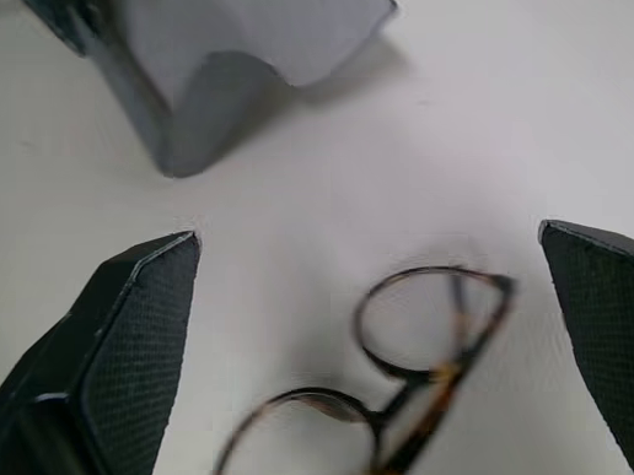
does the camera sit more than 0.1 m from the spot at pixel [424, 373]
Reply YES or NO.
YES.
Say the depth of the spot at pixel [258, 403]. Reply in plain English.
In camera coordinates, the spot at pixel [258, 403] has a depth of 16.0 cm.
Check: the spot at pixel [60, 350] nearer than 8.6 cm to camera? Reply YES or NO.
YES.
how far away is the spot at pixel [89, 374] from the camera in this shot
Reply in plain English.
From the lens, the spot at pixel [89, 374] is about 6.0 cm away.
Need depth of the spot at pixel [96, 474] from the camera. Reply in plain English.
Seen from the camera, the spot at pixel [96, 474] lies at a depth of 6.2 cm.
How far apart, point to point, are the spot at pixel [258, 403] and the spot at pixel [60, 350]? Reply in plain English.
As the crow flies, the spot at pixel [258, 403] to the spot at pixel [60, 350] is 10.7 cm.
